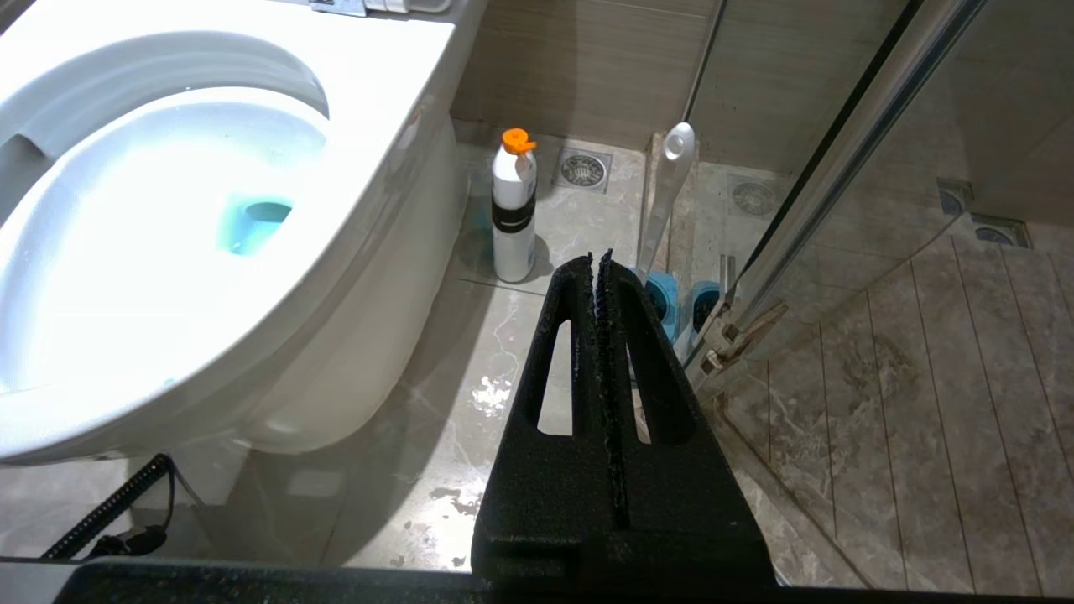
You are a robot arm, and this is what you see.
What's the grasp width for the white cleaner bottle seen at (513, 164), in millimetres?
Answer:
58 millimetres
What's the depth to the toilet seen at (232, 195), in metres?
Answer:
0.621 metres
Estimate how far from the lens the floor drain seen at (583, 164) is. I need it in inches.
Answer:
40.1 inches
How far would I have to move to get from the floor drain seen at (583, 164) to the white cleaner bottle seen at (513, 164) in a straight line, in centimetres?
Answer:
37.6 centimetres
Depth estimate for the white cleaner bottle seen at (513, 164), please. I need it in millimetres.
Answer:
671 millimetres
